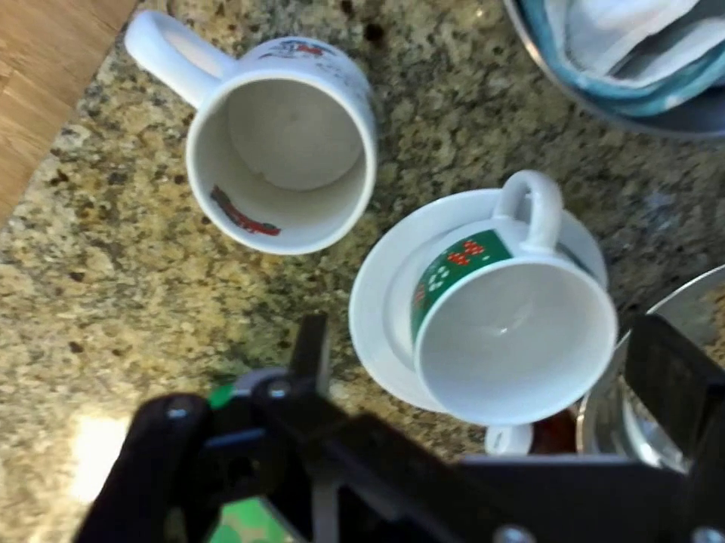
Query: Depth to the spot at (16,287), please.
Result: 39.7 centimetres
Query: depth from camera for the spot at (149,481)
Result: 8.8 centimetres
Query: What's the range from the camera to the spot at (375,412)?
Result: 45.3 centimetres
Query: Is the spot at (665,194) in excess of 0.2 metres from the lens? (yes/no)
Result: yes
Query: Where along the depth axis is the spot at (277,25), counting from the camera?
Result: 32.6 centimetres
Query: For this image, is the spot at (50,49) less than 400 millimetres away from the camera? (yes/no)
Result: no
